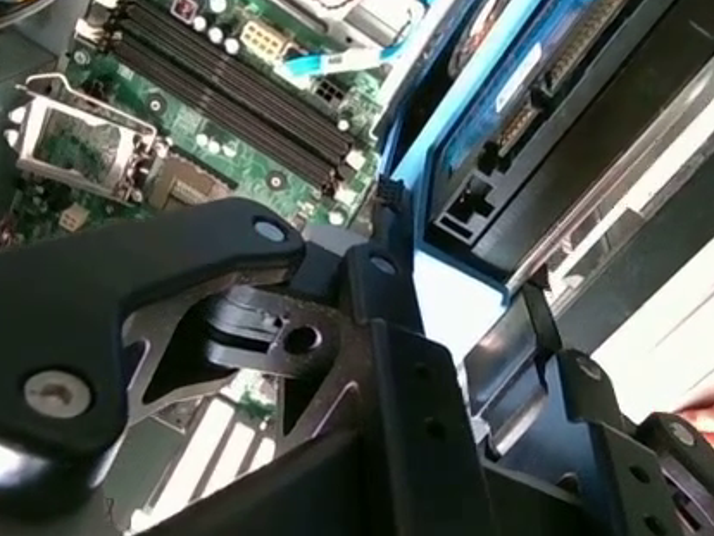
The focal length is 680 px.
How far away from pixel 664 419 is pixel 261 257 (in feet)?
0.246

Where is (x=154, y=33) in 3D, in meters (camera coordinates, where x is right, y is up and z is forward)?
(-0.103, 0.120, 0.361)

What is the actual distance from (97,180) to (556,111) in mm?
332

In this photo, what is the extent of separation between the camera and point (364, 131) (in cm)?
37.0

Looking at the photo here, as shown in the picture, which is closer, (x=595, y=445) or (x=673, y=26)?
(x=595, y=445)

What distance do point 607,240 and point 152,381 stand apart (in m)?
0.155

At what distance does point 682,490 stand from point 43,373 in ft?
0.314

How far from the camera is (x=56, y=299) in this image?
0.079m

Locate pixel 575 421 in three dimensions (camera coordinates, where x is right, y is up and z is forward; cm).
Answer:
(3.5, -2.4, 10.6)

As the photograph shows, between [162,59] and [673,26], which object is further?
[162,59]

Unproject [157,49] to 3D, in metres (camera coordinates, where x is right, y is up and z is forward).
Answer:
(-0.103, 0.114, 0.367)

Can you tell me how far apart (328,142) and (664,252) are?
0.692 ft

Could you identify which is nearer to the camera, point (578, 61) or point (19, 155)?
point (578, 61)

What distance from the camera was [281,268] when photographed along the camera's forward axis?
112mm

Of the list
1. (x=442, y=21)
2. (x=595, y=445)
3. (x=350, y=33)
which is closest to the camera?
(x=595, y=445)

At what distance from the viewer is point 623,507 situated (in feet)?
0.269

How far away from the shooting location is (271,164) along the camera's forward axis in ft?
1.282

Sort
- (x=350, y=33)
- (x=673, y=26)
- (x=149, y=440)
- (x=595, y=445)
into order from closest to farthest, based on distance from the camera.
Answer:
1. (x=595, y=445)
2. (x=673, y=26)
3. (x=350, y=33)
4. (x=149, y=440)

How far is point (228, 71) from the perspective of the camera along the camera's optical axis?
0.364 m

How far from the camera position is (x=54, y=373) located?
0.230 feet

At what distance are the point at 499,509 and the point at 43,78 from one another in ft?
1.209

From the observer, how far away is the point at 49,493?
0.214 ft

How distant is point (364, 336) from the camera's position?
0.094 meters
